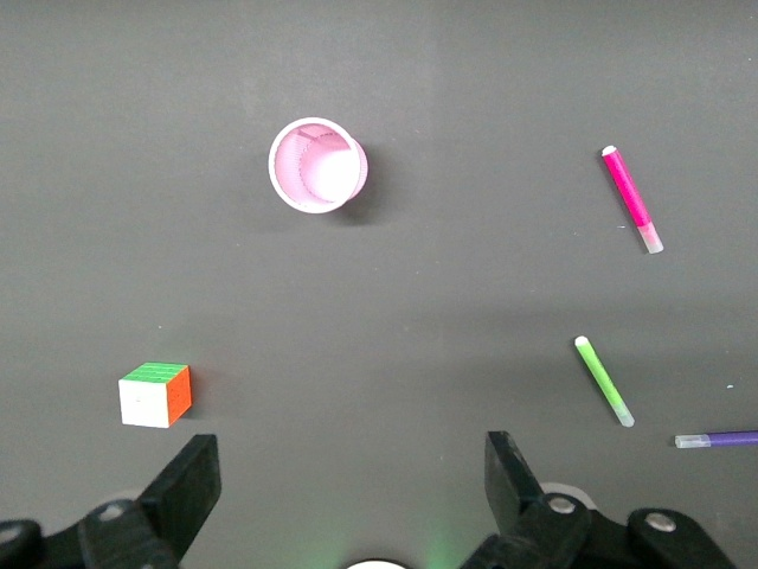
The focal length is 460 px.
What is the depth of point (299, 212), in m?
0.549
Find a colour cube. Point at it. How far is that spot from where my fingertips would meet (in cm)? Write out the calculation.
Where the fingertips would meet: pixel (353, 463), depth ≈ 16.4 cm
Colour cube: pixel (155, 394), depth ≈ 56.5 cm
Forward = object depth − fingertip depth = 56.5 − 16.4 = 40.1 cm
Right of the fingertips ≈ -27.1 cm
Down from the fingertips ≈ 6.7 cm
Straight-line distance = √(forward² + right² + down²) = √(40.1² + (-27.1)² + 6.7²) = 48.9 cm
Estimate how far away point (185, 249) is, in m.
0.571
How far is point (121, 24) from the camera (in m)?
0.516
